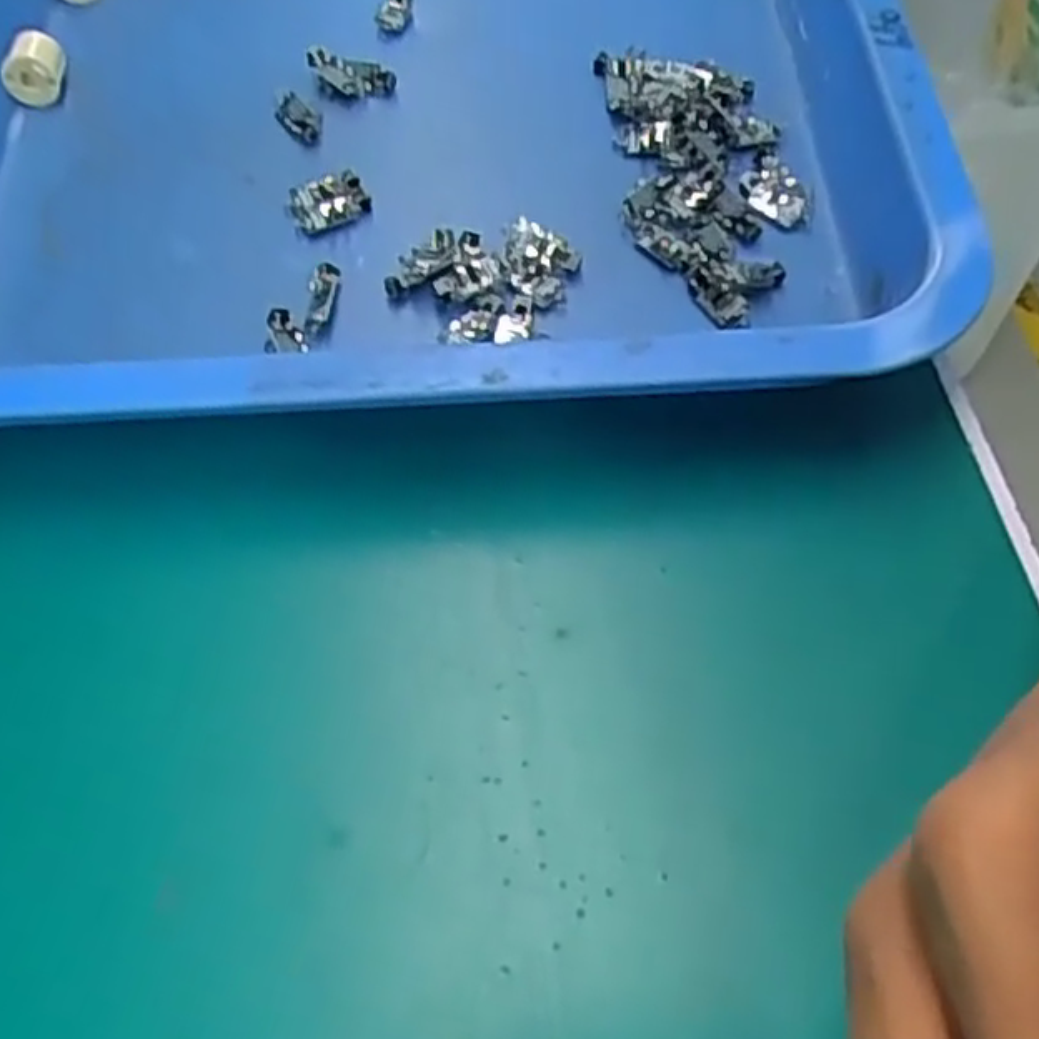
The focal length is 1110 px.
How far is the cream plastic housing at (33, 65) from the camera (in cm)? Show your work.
Opposite edges: (33, 28), (33, 110)
Real span ≈ 3.0 cm
Span in pixels = 110 - 28 = 82 px
Distance from the camera = focal length · real span / span in pixels = 1110 · 3.0 / 82 = 40.6 cm
